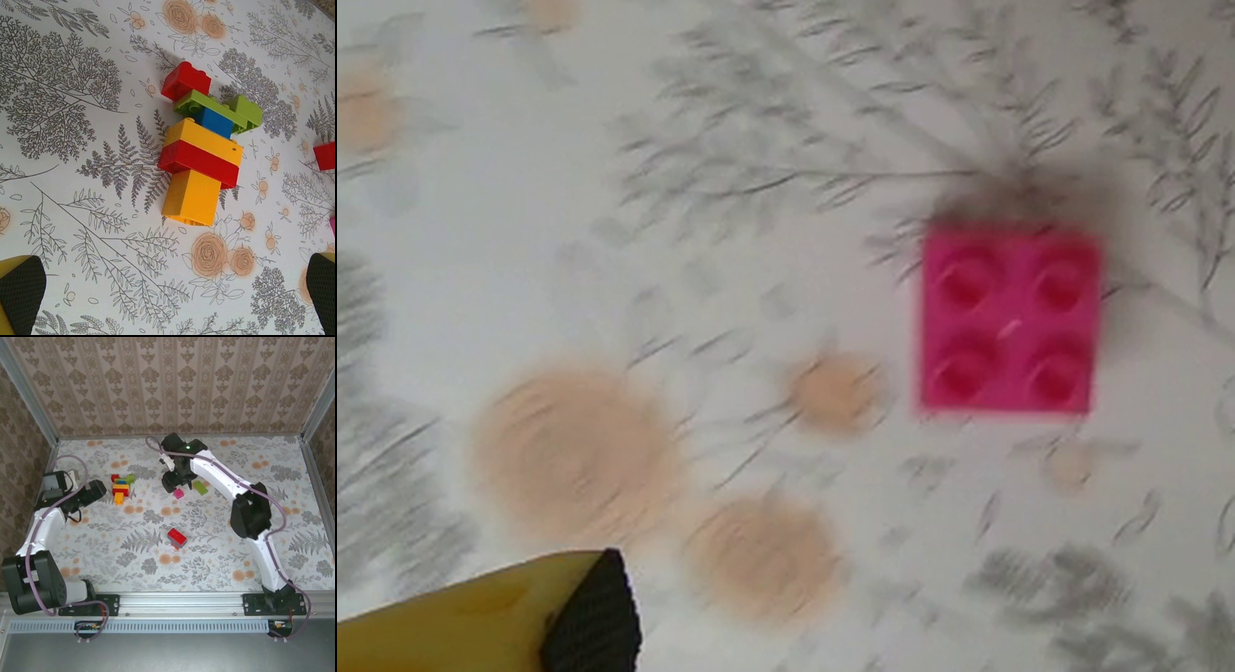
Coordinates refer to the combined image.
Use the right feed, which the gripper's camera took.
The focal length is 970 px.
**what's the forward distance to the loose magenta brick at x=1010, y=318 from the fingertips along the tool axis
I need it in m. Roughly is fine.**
About 0.08 m

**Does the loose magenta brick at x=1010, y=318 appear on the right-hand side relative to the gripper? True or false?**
True

